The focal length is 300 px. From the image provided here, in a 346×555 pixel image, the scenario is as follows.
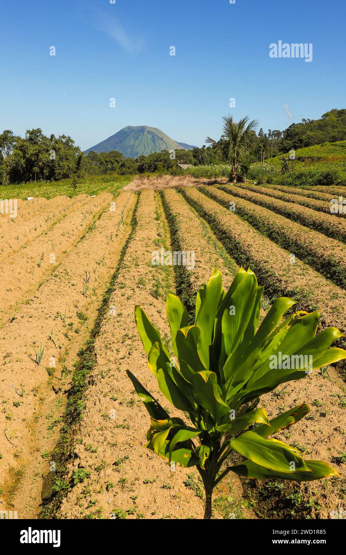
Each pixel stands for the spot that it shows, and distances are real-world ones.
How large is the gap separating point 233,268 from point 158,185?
73.4 feet

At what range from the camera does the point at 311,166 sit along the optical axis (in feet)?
118

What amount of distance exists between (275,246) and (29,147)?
145ft

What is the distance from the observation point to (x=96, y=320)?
294 inches

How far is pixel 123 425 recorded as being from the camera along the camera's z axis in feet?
14.1

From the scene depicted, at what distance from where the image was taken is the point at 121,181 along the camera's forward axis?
37.3 metres

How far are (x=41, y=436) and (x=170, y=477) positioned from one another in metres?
2.15

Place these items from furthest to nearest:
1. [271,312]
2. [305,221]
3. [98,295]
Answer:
[305,221], [98,295], [271,312]

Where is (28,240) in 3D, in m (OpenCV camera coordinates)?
(-6.47, -1.67, 13.41)

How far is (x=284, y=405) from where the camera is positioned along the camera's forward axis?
4.50m

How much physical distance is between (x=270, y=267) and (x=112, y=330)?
5343 mm

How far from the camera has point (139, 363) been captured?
5.47 m

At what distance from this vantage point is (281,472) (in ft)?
4.30

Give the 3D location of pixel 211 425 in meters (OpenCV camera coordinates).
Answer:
(0.23, 0.87, 1.76)

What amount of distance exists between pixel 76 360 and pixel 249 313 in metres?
5.32

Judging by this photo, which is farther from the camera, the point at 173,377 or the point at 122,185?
the point at 122,185

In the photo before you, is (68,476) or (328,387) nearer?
(68,476)

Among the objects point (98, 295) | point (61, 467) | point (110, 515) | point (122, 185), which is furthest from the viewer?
point (122, 185)

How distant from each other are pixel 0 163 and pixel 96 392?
5397 cm

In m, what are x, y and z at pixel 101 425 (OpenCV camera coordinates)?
(-1.03, 2.13, 4.31)

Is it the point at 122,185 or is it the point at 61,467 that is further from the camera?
the point at 122,185

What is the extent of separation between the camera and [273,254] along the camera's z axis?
10.3 m

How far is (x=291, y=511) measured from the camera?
3.28 meters
